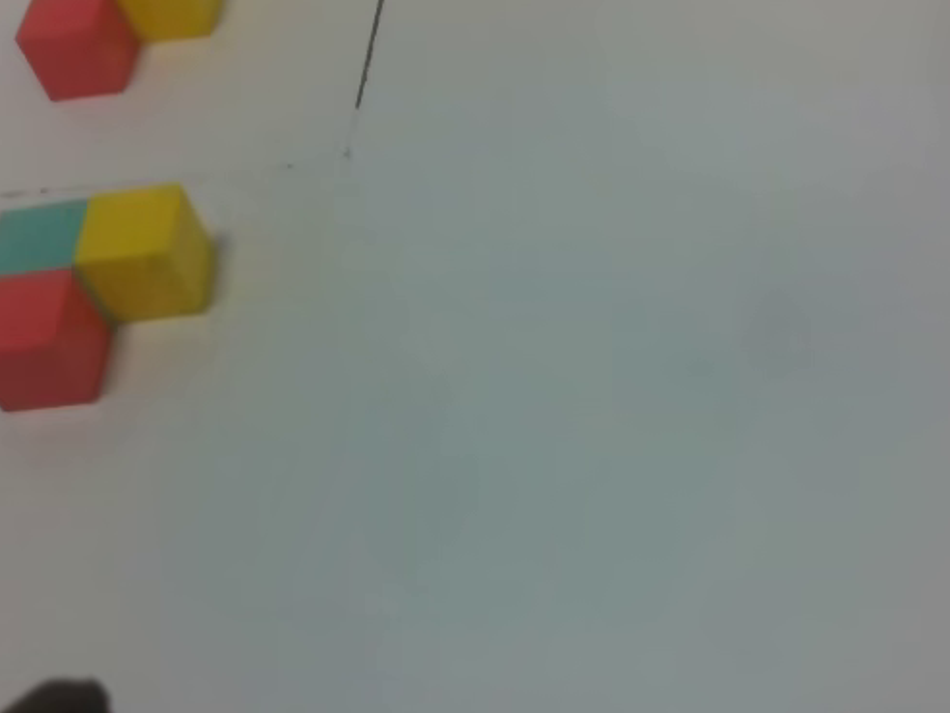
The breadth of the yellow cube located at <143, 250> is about 5.9 cm.
